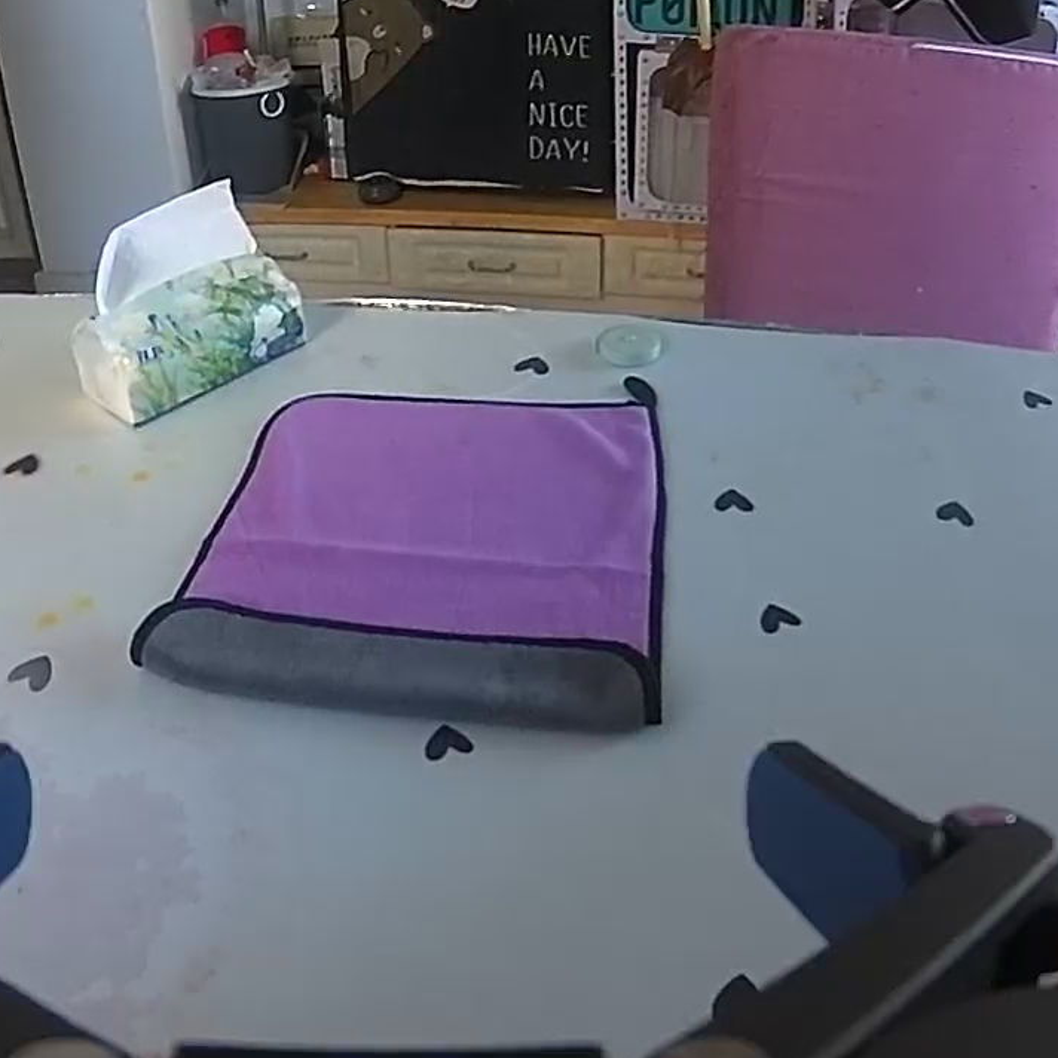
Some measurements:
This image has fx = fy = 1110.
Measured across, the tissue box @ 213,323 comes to 9.1 centimetres.
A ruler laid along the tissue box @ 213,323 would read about 18.5 centimetres.
